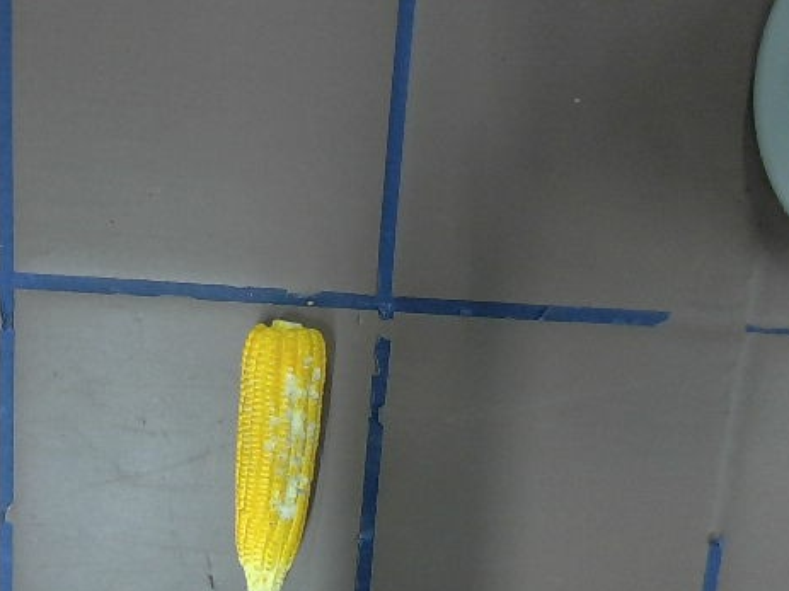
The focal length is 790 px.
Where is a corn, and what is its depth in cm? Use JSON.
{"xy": [283, 377], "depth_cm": 46.5}
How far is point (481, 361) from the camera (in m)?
0.513
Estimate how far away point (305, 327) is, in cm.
47.8
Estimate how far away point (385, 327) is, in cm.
50.8
